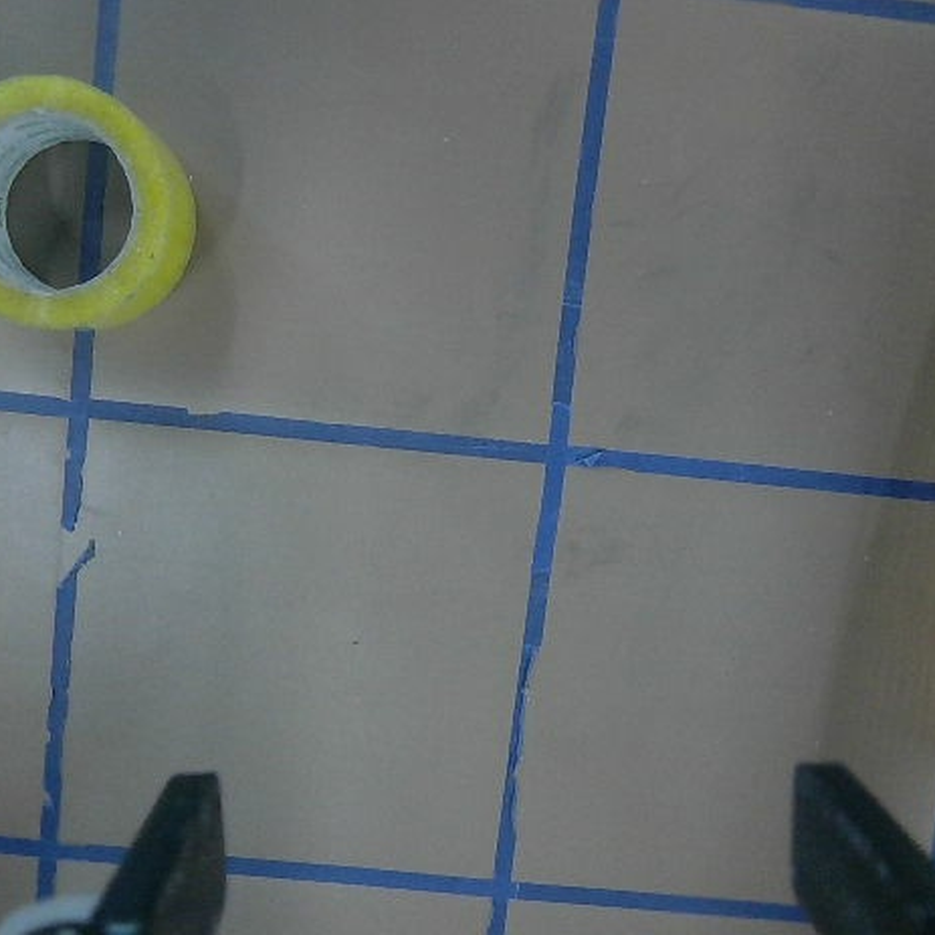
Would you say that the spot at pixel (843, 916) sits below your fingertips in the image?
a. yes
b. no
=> a. yes
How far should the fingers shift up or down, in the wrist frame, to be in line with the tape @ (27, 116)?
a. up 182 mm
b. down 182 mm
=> a. up 182 mm
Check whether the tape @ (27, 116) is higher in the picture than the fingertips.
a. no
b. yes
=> b. yes
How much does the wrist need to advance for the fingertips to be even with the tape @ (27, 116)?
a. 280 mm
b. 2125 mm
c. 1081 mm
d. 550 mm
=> a. 280 mm
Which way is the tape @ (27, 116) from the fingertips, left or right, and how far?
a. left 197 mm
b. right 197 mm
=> a. left 197 mm
